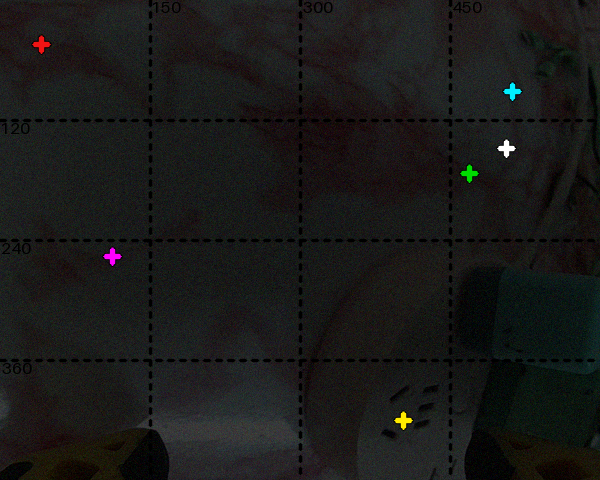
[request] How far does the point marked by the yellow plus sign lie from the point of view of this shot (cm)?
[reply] 11 centimetres
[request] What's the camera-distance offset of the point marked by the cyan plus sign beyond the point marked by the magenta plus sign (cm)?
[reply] 8 centimetres
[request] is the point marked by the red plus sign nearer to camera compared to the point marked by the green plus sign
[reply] yes
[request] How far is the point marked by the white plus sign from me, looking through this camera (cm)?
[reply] 17 centimetres
